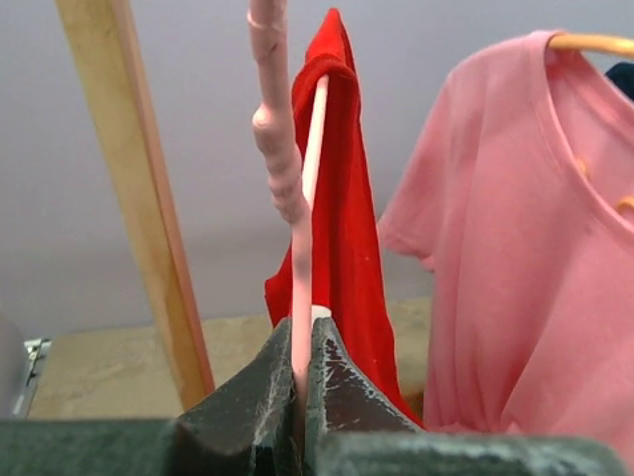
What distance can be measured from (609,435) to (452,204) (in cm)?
21.1

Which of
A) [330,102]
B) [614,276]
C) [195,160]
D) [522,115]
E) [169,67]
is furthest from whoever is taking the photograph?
[195,160]

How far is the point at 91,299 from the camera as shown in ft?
2.370

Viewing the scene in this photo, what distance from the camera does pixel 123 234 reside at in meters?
0.664

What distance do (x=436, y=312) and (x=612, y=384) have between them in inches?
8.12

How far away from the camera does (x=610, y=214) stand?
30.1 cm

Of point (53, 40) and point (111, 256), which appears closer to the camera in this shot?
point (53, 40)

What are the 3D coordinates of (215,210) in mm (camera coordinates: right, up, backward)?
(-129, 35, -663)

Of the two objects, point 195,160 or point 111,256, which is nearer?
point 195,160

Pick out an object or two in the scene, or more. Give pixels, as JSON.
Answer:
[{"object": "red t-shirt", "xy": [349, 251]}]

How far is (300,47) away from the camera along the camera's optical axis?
0.548 metres

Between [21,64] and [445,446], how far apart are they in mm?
604

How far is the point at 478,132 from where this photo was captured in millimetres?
397

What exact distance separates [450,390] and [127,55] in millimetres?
459

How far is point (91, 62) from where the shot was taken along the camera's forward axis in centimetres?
20.7

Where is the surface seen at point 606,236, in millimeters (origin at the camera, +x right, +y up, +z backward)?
(177, 1, -308)

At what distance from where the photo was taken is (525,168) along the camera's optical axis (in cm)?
35.7

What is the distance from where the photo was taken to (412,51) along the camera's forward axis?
56.4 centimetres
